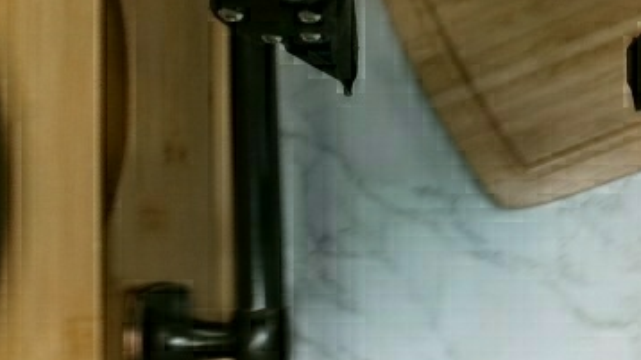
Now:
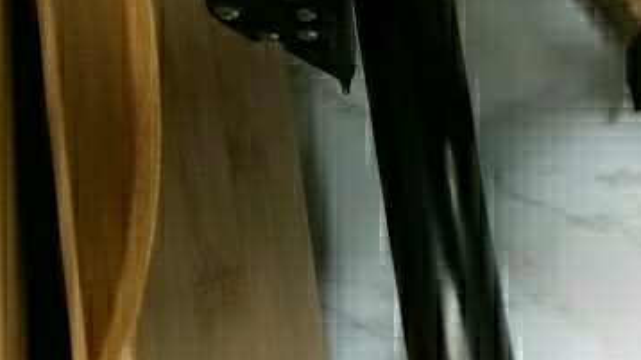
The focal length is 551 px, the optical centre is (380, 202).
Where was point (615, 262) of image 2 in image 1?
[418, 238]
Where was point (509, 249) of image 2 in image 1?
[361, 225]
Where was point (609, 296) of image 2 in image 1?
[412, 257]
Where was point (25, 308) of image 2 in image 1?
[106, 205]
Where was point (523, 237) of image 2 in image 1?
[370, 218]
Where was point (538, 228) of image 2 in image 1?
[378, 214]
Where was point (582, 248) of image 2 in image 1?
[401, 228]
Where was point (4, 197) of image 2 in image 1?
[104, 158]
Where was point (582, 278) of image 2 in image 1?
[399, 245]
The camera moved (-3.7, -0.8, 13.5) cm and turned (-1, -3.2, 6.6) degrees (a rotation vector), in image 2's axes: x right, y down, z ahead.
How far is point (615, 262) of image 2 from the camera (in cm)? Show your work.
Same point in image 1: (418, 238)
Lens distortion: small
Without the rotation = (418, 238) rotated by (1, 3.2, -6.6) degrees = (452, 222)
Disparity in x = 452 − 615 = -163 px
Pixels from centre = 452 − 380 = 72 px
Depth = (focal length × move right − pixels from centre × move ahead) / disparity = (551 × (-3.7) − 72 × 13.5) / (-163) = (-2038.7 − 972) / (-163) = -3010.7 / (-163) = 18.5 cm
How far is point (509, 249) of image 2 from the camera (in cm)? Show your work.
Same point in image 1: (361, 225)
Lens distortion: small
Without the rotation = (361, 225) rotated by (1, 3.2, -6.6) degrees = (394, 216)
Disparity in x = 394 − 509 = -115 px
Pixels from centre = 394 − 380 = 14 px
Depth = (focal length × move right − pixels from centre × move ahead) / disparity = (551 × (-3.7) − 14 × 13.5) / (-115) = (-2038.7 − 189) / (-115) = -2227.7 / (-115) = 19.4 cm
